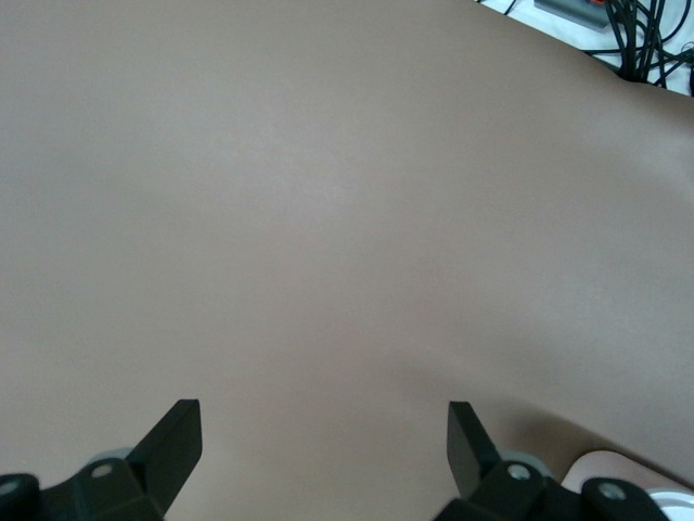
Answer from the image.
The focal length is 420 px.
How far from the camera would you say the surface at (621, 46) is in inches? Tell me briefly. I'd estimate 19 inches.
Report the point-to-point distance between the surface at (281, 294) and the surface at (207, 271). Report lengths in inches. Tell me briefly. Somewhere around 4 inches.
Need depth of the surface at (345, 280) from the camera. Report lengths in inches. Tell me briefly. Roughly 23 inches.
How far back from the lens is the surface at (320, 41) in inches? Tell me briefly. It's 22 inches away.
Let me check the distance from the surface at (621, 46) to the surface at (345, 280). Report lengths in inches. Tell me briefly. It's about 17 inches.
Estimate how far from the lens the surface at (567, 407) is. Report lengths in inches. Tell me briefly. Close to 22 inches.
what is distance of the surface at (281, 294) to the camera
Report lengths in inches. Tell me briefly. 23 inches, roughly.
